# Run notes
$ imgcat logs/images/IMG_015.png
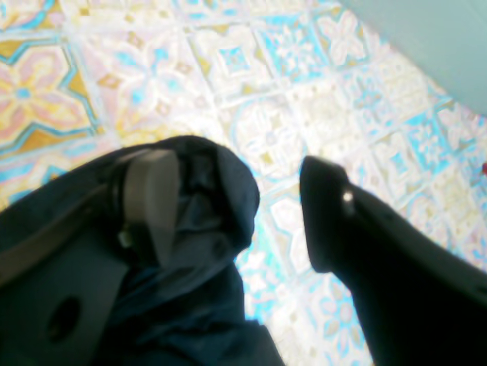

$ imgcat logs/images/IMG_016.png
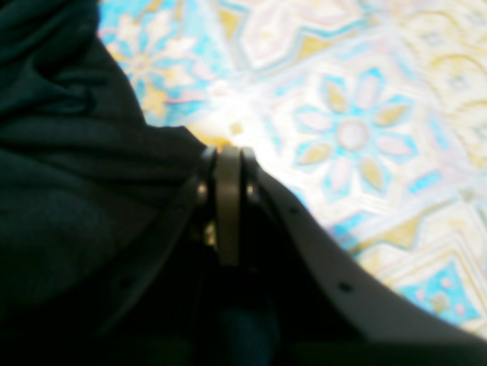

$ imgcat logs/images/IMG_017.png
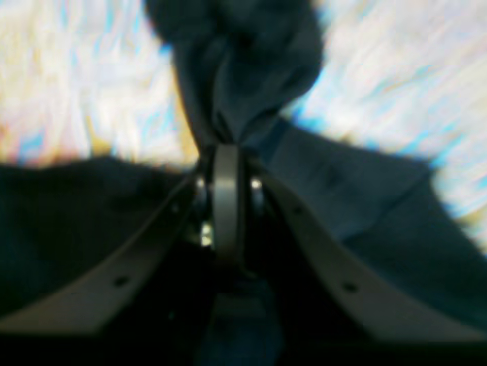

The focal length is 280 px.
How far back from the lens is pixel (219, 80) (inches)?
7.0 in
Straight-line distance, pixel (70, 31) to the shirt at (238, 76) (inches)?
5.2 in
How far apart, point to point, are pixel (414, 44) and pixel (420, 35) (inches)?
0.6 in
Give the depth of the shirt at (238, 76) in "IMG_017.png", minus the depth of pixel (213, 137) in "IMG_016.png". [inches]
1.2 in
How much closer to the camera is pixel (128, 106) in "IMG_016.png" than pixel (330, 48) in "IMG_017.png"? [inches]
3.5 in
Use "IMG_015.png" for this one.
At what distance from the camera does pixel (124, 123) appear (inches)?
7.9 in
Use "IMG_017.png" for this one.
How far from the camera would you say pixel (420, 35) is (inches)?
9.8 in
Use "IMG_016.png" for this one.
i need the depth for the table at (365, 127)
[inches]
6.0 in
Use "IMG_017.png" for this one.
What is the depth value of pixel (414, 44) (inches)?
9.6 in
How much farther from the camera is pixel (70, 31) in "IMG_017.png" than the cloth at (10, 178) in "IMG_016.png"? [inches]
3.0 in
